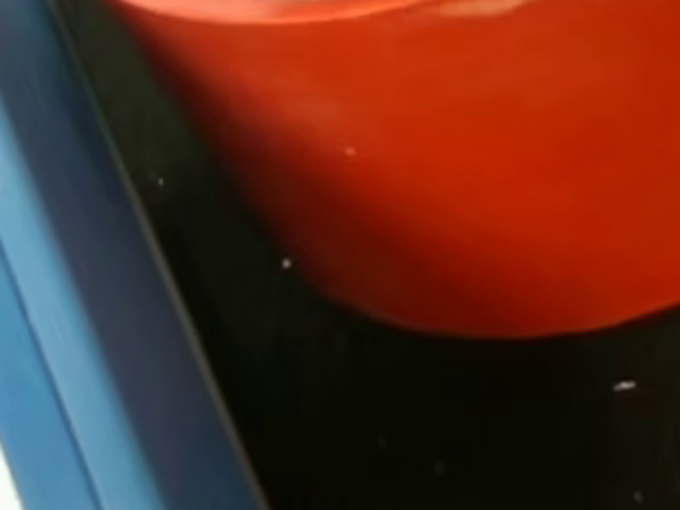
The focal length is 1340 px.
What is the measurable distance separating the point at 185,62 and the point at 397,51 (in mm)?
24

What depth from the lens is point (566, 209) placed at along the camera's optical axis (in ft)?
0.420

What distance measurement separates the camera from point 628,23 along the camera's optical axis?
0.112 meters

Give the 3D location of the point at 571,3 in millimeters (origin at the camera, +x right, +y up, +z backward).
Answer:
(19, 21, -109)

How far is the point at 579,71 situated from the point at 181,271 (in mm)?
73

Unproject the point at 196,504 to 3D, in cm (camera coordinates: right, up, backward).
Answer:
(-1.0, -1.7, -9.5)

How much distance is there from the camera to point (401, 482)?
141 mm

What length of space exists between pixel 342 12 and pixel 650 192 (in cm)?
3.6

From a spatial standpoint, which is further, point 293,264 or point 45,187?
point 293,264

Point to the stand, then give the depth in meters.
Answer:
(588,82), 0.116 meters

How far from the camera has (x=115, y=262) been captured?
0.358ft

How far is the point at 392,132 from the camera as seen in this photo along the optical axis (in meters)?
0.123

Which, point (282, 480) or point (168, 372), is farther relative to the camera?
point (282, 480)

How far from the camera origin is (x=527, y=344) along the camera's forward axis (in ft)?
0.475

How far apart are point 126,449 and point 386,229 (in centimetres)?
5.1

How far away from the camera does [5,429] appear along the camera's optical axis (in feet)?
0.310

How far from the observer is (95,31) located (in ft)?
0.696

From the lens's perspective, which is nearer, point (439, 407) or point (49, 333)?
point (49, 333)
